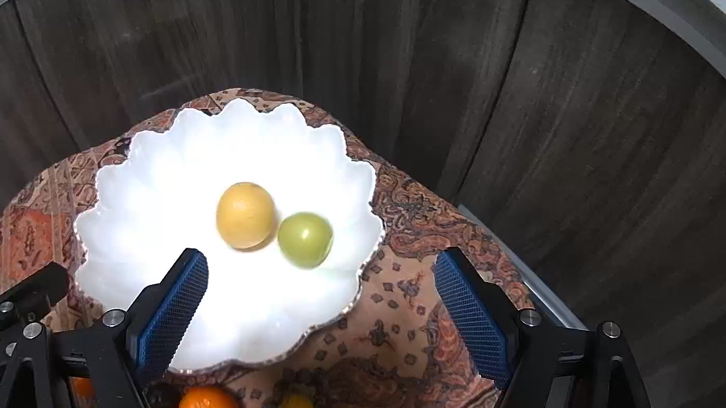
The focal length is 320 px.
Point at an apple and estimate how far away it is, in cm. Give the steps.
Pixel: (305, 239)
Endpoints: (279, 227), (329, 252)
Size in the image = √((329 − 279)² + (252 − 227)²) = 56 px
Actual size ≈ 4.6 cm
Depth = focal length × actual size ÷ size in the image = 320 × 4.6 ÷ 56 = 26.3 cm
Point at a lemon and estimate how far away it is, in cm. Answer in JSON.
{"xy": [245, 215], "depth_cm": 25.7}
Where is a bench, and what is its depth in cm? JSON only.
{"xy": [421, 220], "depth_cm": 31.6}
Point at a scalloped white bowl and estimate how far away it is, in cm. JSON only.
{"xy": [118, 199], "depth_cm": 28.8}
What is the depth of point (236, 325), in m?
0.241
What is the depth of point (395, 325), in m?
0.239
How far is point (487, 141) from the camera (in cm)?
31.2
